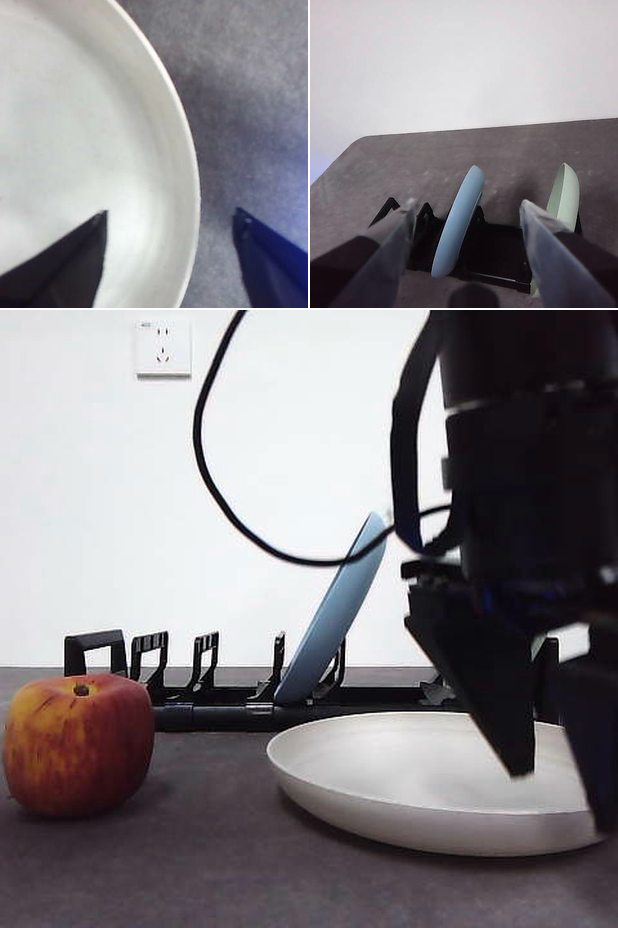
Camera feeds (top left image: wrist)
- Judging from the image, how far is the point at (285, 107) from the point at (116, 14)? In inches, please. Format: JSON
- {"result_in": 3.0}
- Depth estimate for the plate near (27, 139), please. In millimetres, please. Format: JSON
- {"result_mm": 168}
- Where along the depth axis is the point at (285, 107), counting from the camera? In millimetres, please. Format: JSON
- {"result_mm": 149}
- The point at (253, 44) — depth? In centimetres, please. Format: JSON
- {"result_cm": 14.8}
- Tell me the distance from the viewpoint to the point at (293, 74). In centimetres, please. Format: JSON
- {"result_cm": 14.7}
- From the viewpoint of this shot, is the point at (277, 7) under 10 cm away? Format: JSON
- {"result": false}
